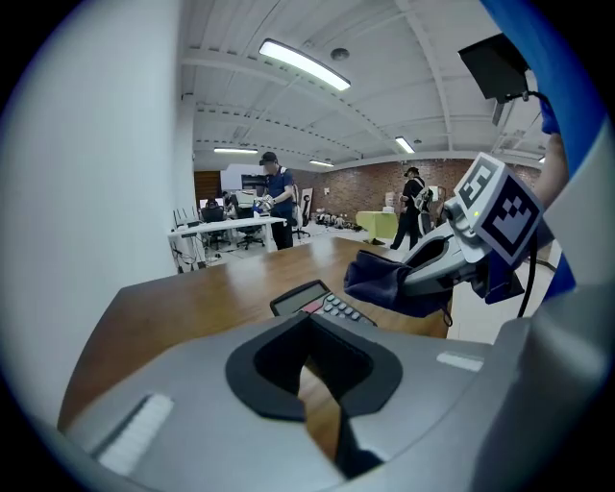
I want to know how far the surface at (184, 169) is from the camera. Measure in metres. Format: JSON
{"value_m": 1.532}
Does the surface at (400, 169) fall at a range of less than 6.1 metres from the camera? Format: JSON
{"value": true}
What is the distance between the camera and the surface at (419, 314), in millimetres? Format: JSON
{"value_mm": 152}
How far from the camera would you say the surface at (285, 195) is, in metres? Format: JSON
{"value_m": 1.737}
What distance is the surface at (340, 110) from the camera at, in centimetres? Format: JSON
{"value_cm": 214.0}
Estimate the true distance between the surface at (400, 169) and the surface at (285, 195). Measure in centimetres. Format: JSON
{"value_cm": 435.7}
